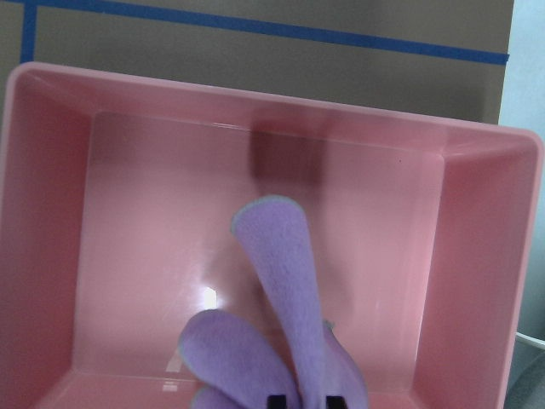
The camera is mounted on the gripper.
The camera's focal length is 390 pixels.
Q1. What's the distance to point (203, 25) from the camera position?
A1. about 32.3 cm

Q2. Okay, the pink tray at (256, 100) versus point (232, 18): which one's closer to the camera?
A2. the pink tray at (256, 100)

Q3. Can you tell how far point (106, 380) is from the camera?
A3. about 33.0 cm

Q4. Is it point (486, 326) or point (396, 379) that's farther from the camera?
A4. point (396, 379)

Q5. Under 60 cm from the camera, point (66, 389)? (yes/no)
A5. yes

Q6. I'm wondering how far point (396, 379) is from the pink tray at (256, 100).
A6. about 28.0 cm

